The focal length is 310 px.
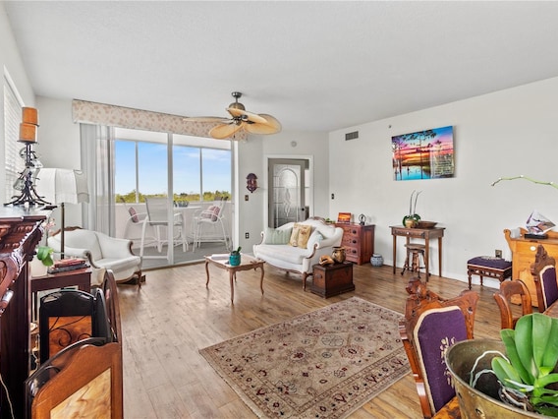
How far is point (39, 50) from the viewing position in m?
3.04

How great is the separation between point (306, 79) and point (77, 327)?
10.5 ft

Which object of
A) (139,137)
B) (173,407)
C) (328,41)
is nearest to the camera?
(173,407)

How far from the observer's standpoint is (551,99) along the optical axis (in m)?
3.54

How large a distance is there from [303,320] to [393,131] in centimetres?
374

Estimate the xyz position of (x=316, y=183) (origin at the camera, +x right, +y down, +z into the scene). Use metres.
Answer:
(0.82, -0.56, 6.64)

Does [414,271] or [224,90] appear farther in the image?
[414,271]

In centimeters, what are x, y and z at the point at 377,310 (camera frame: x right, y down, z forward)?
(109, 111, 336)

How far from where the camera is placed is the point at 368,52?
9.65ft

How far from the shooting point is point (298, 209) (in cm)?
664

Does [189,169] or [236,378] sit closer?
[236,378]

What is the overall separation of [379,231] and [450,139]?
200cm

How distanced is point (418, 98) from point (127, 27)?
12.0 ft

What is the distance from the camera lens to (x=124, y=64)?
3.30 meters

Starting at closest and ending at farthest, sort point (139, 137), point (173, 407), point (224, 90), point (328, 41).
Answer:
point (173, 407) < point (328, 41) < point (224, 90) < point (139, 137)

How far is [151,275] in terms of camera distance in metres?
5.00

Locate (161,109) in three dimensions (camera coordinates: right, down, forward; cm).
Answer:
(-186, -159, 502)

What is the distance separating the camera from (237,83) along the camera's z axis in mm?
3749

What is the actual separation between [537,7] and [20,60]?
4.57 m

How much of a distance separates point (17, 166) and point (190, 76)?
6.58 feet

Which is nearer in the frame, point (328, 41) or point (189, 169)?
point (328, 41)

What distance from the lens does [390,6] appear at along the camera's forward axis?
7.30 ft

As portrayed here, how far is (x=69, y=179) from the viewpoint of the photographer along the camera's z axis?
10.1 ft
